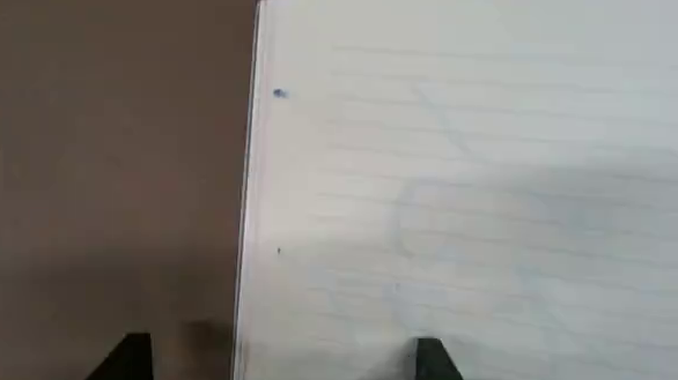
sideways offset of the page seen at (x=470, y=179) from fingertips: right 5.9 cm
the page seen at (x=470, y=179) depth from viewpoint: 14.2 cm
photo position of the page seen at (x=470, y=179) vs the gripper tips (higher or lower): higher
